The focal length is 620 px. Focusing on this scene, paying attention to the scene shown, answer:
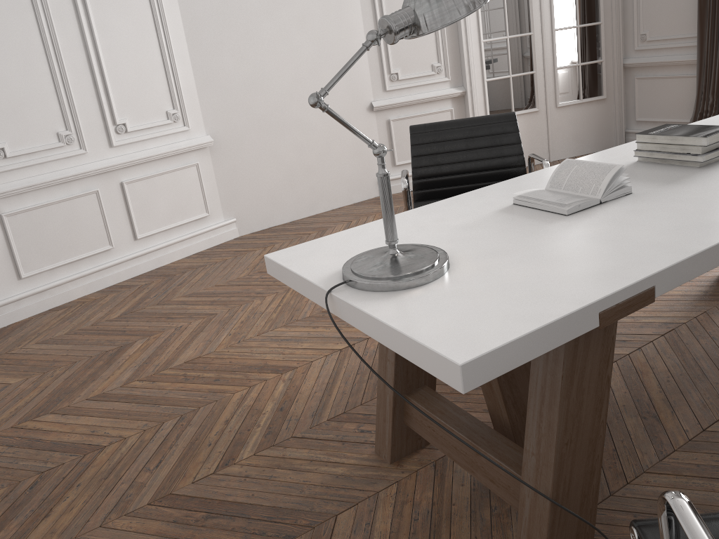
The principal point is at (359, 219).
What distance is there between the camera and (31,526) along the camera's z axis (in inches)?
77.0

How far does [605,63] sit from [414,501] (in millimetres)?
4950

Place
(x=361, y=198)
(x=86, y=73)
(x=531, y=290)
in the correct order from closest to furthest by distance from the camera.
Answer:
(x=531, y=290)
(x=86, y=73)
(x=361, y=198)

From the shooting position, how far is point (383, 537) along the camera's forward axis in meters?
1.71

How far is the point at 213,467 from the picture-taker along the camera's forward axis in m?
2.11

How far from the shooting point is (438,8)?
1.39 m

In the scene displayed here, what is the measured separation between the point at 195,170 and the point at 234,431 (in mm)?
2610

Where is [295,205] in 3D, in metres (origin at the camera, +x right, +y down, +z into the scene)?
(-0.52, -0.11, 5.05)

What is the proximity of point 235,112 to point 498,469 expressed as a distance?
362cm

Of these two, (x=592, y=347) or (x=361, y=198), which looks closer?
(x=592, y=347)

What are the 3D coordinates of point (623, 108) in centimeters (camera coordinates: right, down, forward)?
(248, -104, 583)

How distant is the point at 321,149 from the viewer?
508cm

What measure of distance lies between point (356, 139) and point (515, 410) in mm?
3688

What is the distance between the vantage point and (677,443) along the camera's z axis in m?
1.90

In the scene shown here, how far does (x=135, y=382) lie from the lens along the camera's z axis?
9.13 feet

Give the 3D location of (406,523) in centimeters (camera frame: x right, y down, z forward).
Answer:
(13, 86, 174)

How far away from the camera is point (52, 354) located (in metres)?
3.20

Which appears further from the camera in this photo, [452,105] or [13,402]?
[452,105]

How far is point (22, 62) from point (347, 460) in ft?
10.0

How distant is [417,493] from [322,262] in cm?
77

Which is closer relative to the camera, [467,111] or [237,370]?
[237,370]

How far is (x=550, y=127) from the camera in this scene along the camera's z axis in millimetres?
5683

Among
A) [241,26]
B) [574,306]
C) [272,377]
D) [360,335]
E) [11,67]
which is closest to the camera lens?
[574,306]
